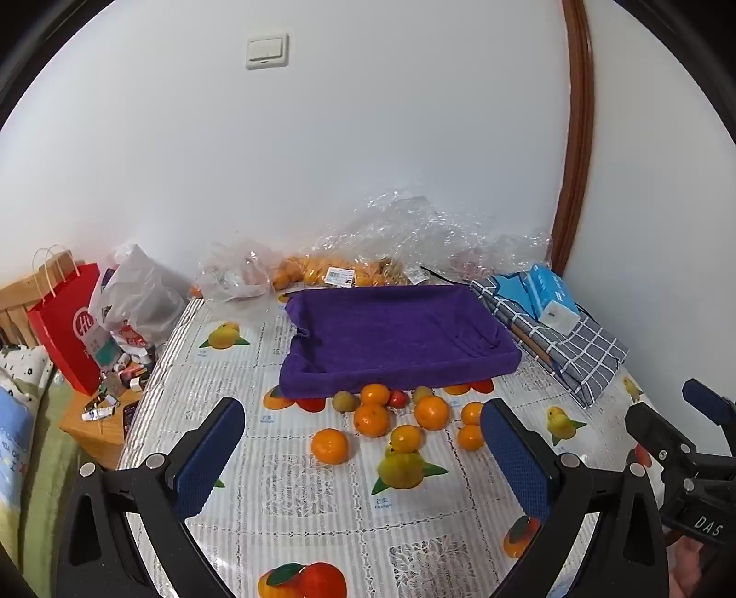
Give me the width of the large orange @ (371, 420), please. about 4.1 centimeters
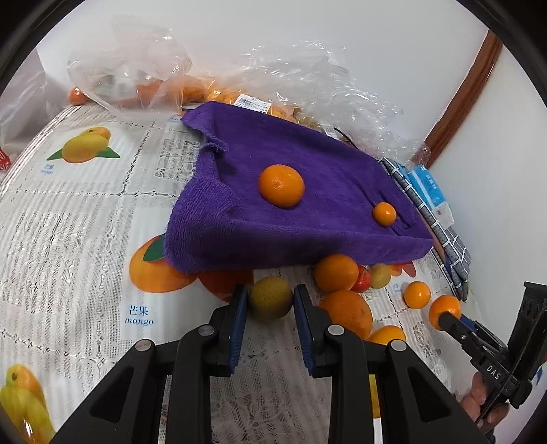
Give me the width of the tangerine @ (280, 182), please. about 4.1 centimeters
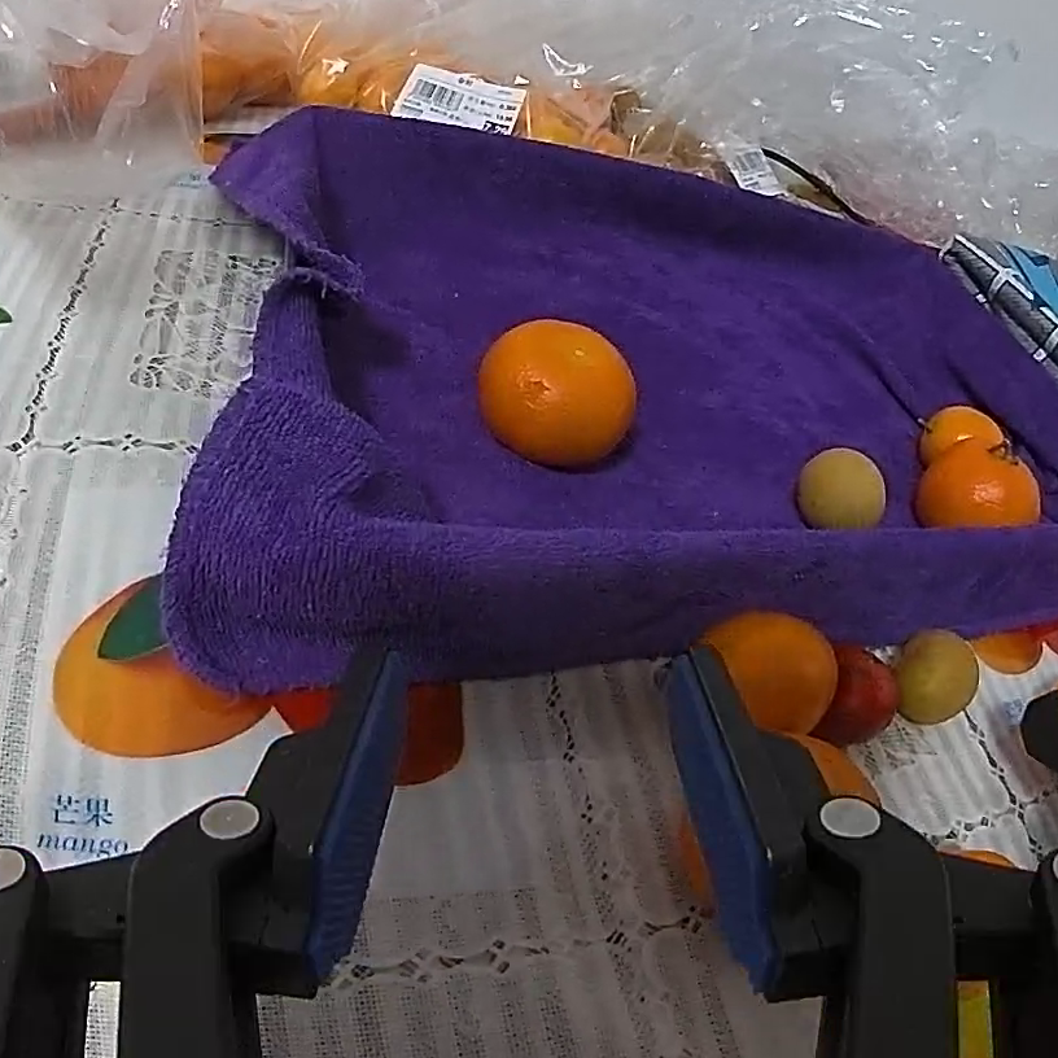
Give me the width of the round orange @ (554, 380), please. about 4.1 centimeters
